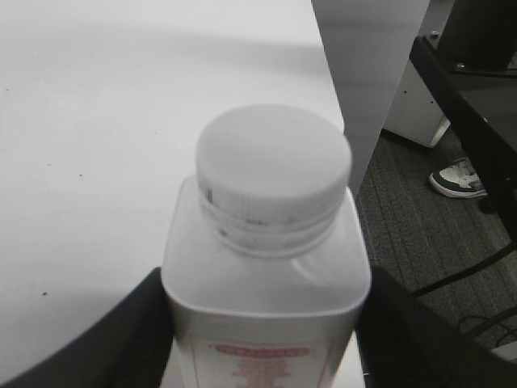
How far is it from the fingertips to the bottle at pixel [266, 270]? In mm, please. Roughly is fine. Write numbers in words. Answer: twenty-four millimetres
